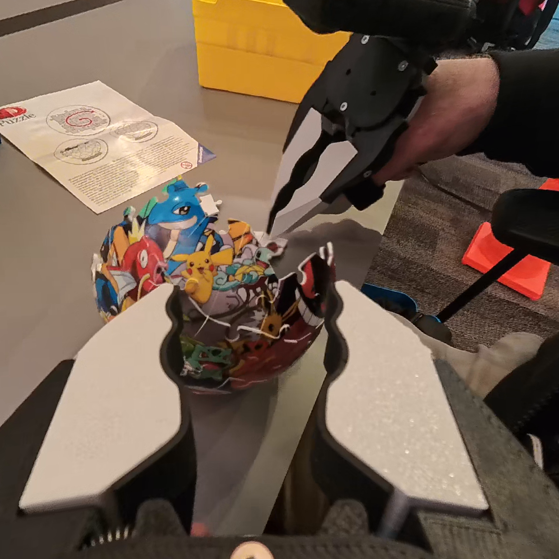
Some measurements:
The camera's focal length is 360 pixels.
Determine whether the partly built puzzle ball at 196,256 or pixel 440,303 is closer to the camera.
Closer: the partly built puzzle ball at 196,256
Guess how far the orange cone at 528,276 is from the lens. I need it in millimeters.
1425 millimeters from the camera.
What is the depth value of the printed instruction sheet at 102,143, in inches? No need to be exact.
I'd estimate 15 inches.
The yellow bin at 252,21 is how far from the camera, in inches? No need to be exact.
About 17 inches from the camera.
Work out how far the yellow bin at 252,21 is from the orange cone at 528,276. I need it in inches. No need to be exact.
Roughly 55 inches in a straight line.
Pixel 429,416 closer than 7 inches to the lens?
Yes
